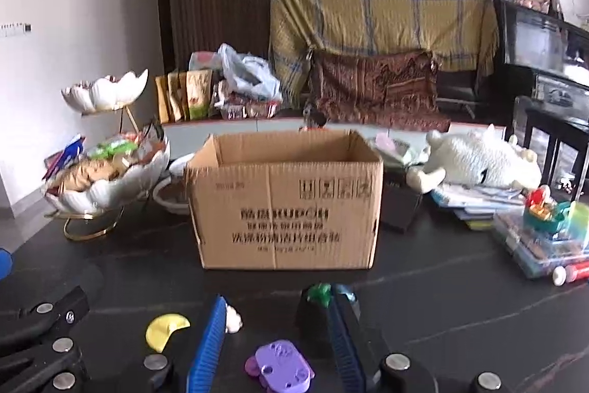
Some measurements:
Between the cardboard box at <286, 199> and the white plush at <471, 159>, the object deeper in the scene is the white plush.
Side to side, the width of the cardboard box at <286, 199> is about 23 centimetres.
